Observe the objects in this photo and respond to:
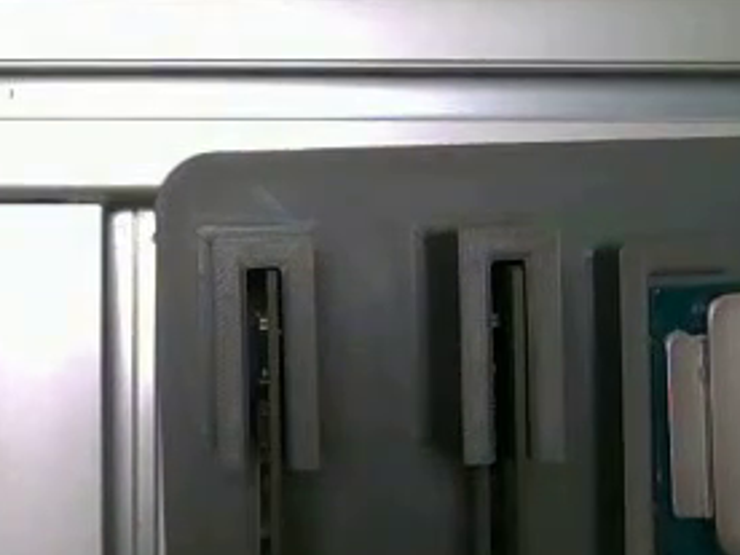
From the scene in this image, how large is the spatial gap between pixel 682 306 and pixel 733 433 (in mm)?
21

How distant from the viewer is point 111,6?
0.592 ft

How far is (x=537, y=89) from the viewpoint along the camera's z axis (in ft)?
0.64

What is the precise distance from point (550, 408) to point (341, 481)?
37 millimetres

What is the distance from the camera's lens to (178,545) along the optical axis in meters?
0.17

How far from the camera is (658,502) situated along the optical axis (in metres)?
0.18

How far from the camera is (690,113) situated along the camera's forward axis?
200 mm

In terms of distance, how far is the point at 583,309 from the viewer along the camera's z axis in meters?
0.18

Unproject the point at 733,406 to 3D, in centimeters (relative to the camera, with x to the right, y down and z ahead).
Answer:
(5.5, 2.0, 17.4)

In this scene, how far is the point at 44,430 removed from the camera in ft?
0.59

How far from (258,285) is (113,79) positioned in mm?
53

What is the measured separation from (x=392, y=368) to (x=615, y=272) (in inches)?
1.51

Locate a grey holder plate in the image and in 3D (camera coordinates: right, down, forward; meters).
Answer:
(382,537), at (0.002, 0.043, 0.177)

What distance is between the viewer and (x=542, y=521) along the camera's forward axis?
7.10 inches

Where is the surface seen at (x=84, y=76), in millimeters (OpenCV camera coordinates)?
(-50, -35, 181)
